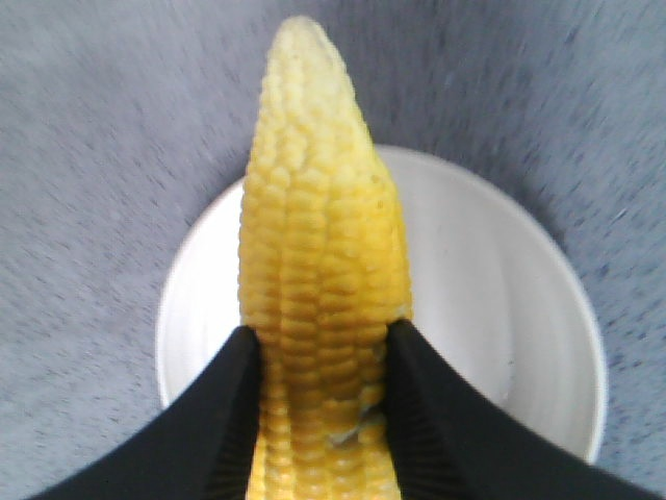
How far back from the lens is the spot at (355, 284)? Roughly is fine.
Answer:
Close to 4 in.
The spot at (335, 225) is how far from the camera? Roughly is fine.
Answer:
About 4 in from the camera.
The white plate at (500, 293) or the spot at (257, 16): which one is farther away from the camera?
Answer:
the spot at (257, 16)
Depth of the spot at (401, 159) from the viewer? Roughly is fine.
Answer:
Depth: 8 in.
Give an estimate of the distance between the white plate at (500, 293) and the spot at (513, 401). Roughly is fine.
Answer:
Roughly 2 in in a straight line.
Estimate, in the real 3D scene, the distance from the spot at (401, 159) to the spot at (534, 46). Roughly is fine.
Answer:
Approximately 3 in.
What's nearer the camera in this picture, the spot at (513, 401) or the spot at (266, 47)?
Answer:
The spot at (513, 401), I think.
